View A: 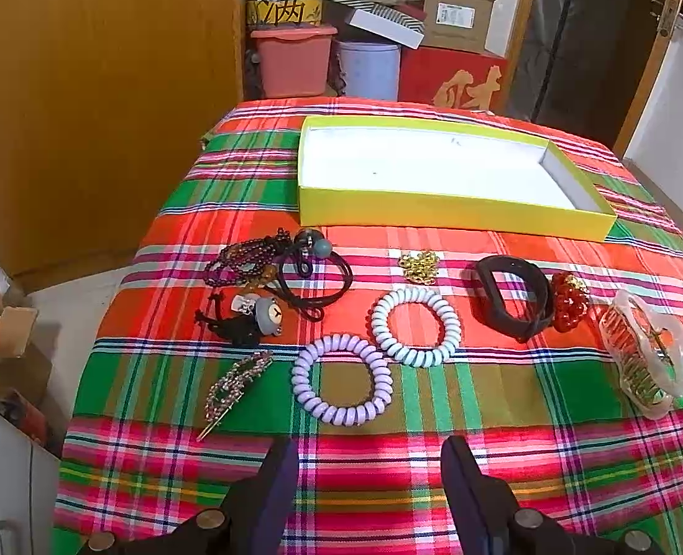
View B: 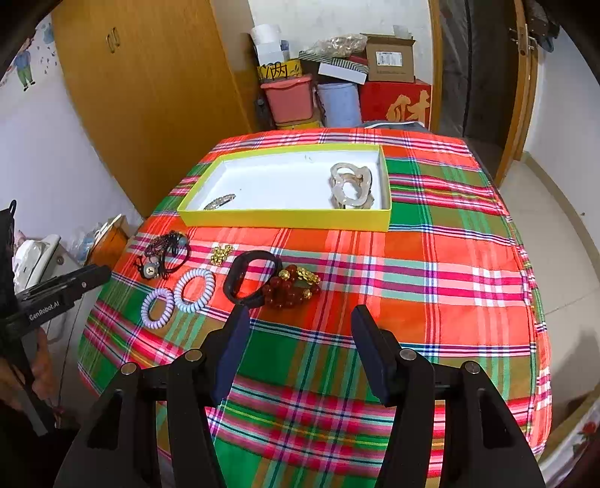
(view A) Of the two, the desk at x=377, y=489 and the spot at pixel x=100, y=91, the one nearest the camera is the desk at x=377, y=489.
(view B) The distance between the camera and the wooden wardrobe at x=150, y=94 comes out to 578mm.
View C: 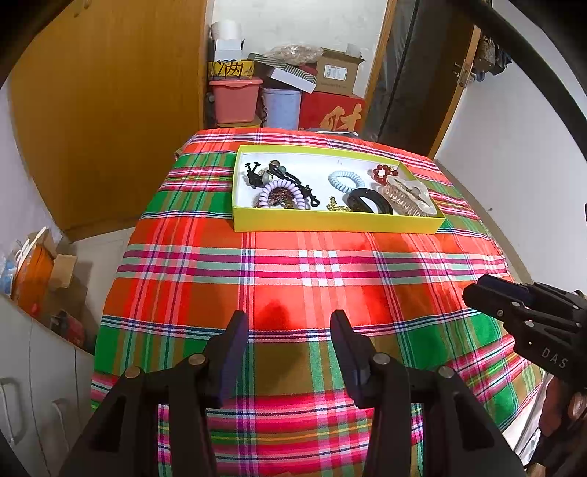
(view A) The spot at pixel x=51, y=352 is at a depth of 769mm.
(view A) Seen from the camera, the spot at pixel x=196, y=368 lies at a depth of 197mm.
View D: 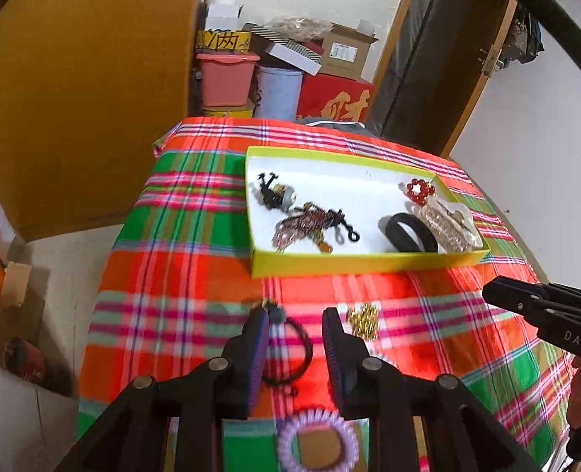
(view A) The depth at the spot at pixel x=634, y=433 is 167mm.
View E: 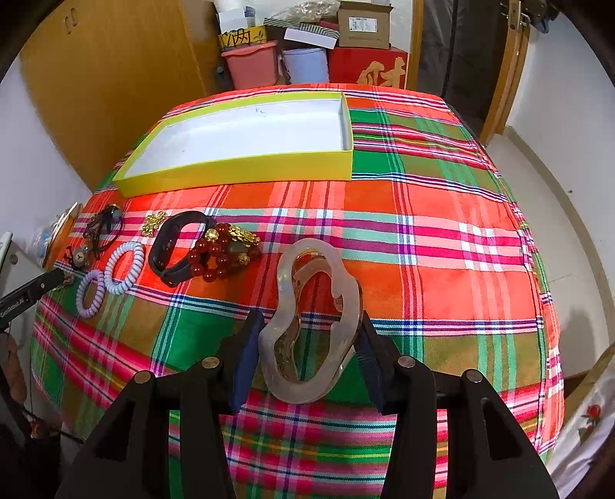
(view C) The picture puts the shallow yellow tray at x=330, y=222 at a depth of 238mm.
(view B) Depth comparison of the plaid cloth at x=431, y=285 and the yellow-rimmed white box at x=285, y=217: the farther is the yellow-rimmed white box.
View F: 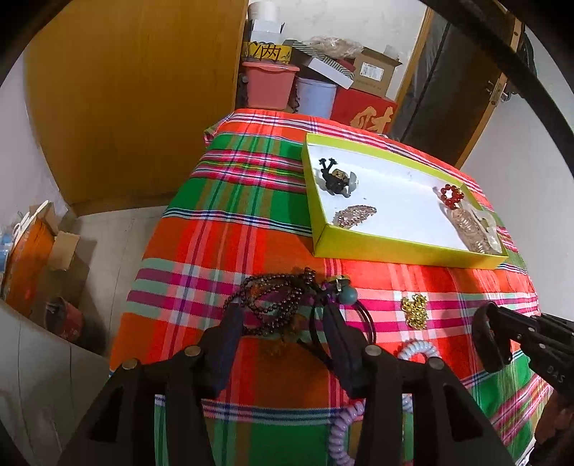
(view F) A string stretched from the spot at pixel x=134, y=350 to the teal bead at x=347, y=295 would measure 139mm.
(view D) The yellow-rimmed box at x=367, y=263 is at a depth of 204mm.
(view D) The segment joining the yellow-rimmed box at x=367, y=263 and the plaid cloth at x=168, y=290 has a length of 159mm.
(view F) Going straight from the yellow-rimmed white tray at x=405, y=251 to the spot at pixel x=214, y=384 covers 159mm.
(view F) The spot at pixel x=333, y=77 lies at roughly 703mm from the camera.
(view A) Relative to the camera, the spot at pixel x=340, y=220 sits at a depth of 282mm.
